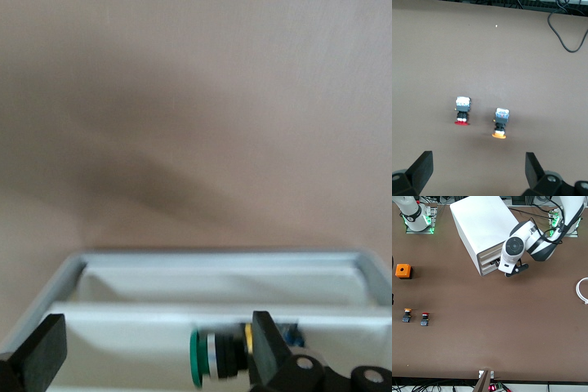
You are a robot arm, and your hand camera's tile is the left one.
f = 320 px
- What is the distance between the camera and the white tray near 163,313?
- 22.1 cm
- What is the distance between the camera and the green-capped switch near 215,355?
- 20.2 cm
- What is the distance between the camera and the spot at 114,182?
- 28.6 cm
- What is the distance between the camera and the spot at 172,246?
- 30.9 cm
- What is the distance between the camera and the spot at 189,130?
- 25.9 cm
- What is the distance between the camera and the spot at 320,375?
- 9.9 cm
